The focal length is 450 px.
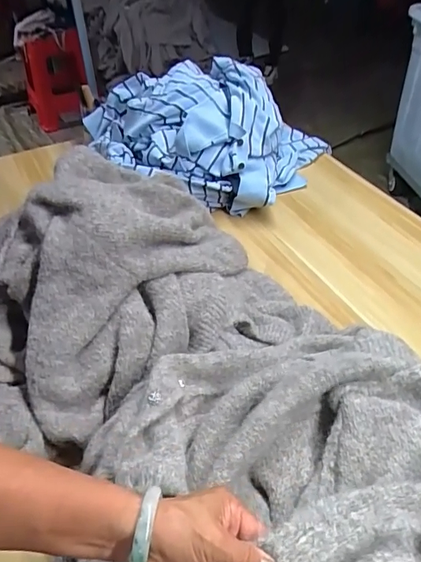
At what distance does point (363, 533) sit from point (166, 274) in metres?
0.430

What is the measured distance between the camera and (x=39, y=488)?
342 millimetres

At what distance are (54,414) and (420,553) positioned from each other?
45.0 cm

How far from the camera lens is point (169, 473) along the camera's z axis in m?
0.429

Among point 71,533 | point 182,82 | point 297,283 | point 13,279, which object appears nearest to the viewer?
point 71,533

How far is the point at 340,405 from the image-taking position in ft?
1.557

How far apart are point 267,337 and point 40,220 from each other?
385 mm

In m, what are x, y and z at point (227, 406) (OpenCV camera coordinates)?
(0.019, 0.144, 0.514)

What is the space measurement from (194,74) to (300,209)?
0.393 meters

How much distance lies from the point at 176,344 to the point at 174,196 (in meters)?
0.247

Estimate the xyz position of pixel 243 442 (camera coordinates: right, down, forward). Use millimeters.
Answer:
(32, 159, 441)

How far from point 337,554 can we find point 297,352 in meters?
0.276

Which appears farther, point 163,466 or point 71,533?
point 163,466

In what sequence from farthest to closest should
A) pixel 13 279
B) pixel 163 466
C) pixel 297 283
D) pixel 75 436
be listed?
pixel 297 283 → pixel 13 279 → pixel 75 436 → pixel 163 466

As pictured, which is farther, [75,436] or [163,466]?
[75,436]

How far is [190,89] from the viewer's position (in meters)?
1.006

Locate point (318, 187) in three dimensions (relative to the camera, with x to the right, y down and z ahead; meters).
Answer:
(0.252, -0.217, 1.048)

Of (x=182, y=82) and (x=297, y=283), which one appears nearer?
(x=297, y=283)

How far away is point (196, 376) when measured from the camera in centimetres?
57.9

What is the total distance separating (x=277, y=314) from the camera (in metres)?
0.738

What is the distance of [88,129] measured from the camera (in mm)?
1200

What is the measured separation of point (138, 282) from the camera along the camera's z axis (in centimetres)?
67.1

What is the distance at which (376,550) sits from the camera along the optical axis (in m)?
0.364
